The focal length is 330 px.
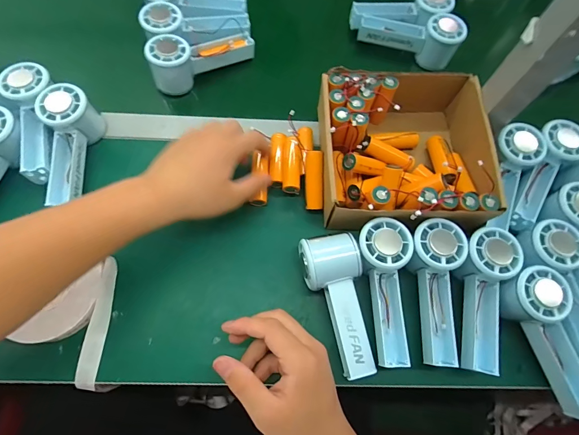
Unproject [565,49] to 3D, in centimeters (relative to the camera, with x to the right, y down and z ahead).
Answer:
(25.7, -15.6, 30.6)

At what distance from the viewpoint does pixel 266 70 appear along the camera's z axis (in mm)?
1151

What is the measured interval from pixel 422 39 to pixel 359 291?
394mm

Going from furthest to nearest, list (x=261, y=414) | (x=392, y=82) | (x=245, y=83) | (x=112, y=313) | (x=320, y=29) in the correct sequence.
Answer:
(x=245, y=83) > (x=320, y=29) > (x=392, y=82) > (x=112, y=313) > (x=261, y=414)

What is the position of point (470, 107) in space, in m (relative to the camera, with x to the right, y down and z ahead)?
(0.229, -0.139, 0.414)

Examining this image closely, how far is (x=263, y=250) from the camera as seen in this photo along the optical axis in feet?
1.339

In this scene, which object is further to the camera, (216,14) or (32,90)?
(216,14)

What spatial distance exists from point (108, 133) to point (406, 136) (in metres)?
0.405

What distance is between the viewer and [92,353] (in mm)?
347

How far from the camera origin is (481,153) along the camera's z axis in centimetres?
39.8

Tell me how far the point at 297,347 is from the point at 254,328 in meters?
0.043

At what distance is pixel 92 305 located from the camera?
35.1cm

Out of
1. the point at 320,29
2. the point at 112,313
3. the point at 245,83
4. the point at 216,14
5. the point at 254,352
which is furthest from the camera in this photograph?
the point at 245,83

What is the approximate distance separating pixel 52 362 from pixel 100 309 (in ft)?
0.446

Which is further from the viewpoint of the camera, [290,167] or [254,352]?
[290,167]

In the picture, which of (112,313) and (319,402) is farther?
(112,313)

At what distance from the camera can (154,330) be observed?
14.38 inches

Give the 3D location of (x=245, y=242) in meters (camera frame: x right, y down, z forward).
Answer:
(-0.056, 0.031, 0.414)

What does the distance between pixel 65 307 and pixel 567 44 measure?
0.557 metres

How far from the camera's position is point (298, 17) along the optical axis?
104.6 cm

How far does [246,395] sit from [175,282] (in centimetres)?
16.7

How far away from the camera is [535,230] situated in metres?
0.365

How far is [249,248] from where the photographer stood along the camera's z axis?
1.346ft
